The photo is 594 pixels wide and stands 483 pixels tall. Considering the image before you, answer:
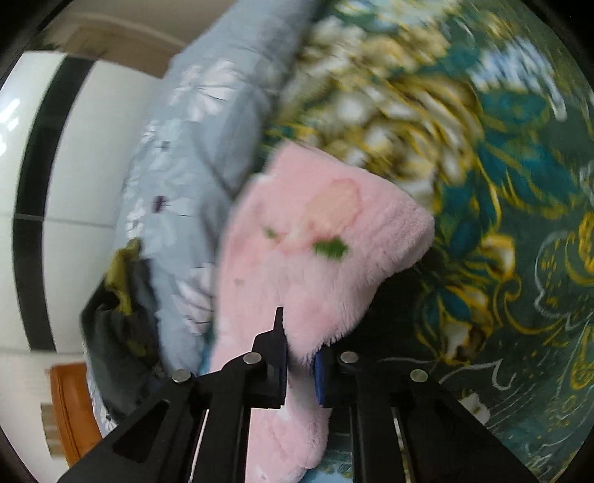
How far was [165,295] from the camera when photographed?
351 mm

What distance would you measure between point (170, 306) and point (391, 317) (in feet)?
1.141

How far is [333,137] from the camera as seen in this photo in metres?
0.215

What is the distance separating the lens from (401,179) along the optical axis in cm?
17.1

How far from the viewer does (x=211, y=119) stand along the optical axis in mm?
269

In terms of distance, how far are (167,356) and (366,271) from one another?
42.8 cm

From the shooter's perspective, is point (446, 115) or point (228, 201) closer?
point (446, 115)

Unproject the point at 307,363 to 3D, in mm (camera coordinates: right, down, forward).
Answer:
(5, 48, 93)

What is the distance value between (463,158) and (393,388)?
17.6cm

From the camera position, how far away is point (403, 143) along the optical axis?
16.9 centimetres

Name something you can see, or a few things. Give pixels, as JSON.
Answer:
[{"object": "white tiled wall", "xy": [74, 185]}, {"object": "blanket", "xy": [501, 222]}]

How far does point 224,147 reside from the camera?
0.269 metres

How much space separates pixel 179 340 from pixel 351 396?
368mm

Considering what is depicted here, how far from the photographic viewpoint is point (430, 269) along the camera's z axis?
0.499ft

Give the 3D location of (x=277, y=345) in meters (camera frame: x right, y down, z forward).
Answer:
(-0.008, 0.039, 0.094)

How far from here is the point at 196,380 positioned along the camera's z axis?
0.071 m

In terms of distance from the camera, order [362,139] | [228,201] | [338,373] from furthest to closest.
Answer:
[228,201] → [362,139] → [338,373]

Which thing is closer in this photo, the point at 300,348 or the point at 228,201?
the point at 300,348
